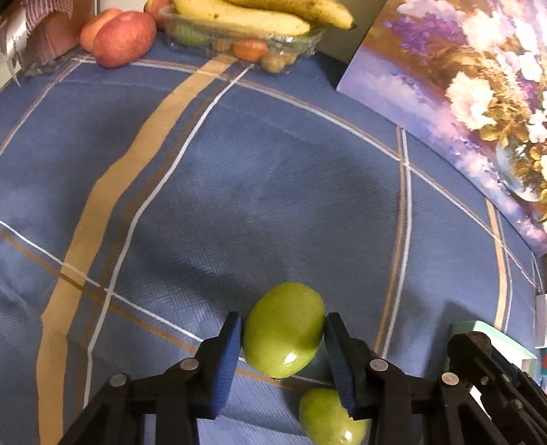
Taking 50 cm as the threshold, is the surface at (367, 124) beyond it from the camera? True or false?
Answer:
false
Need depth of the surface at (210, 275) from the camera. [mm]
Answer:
145 mm
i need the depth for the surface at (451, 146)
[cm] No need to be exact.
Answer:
26 cm
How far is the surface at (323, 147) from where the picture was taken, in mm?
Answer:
209 mm
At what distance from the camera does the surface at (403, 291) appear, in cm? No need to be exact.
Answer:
17 cm
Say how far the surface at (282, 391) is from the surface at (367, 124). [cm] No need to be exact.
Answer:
26 cm
